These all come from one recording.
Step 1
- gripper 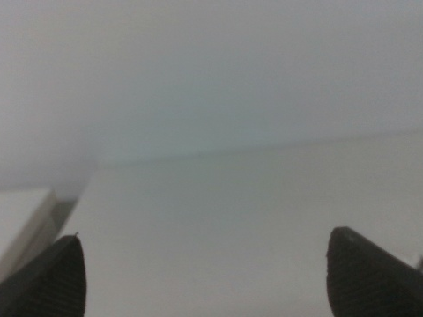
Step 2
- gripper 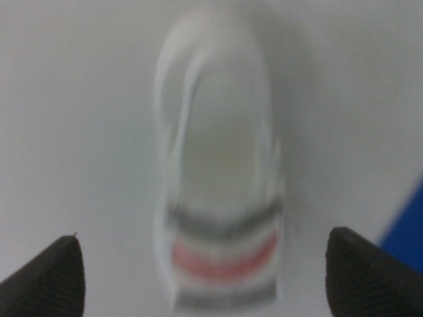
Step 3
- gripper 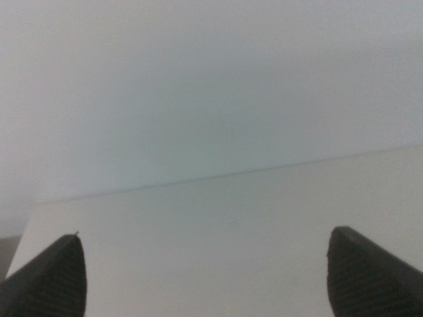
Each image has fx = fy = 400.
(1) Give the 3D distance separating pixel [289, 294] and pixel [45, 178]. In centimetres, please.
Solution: Estimated: 41.4 centimetres.
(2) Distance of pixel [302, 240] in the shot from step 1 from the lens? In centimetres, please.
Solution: Roughly 43.2 centimetres.
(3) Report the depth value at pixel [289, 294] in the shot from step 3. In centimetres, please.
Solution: Maybe 43.8 centimetres.
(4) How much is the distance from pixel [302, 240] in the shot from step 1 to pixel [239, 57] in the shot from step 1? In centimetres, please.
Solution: The distance is about 30.1 centimetres.
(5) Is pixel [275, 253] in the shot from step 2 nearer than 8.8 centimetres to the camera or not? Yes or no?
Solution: No.
